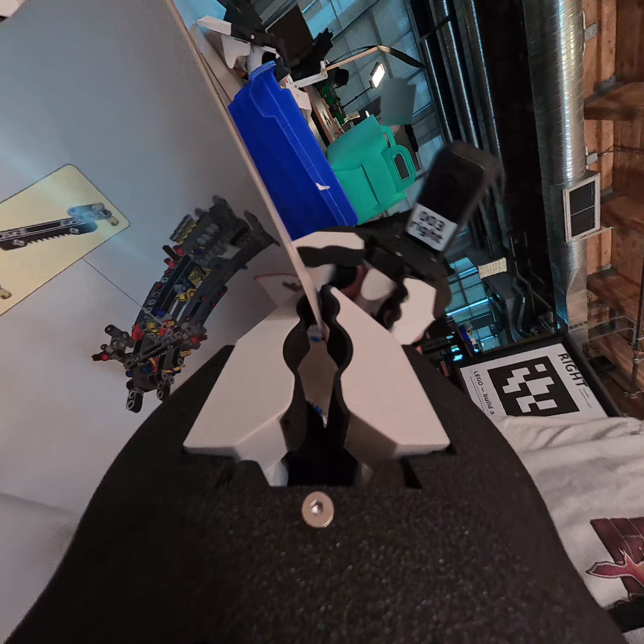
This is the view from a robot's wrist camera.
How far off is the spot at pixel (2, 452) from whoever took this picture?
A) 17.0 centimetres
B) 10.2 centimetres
B
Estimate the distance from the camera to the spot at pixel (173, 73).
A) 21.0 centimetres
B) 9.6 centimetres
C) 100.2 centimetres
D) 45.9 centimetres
B
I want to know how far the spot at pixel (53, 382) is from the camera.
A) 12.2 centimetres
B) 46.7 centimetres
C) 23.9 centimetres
A
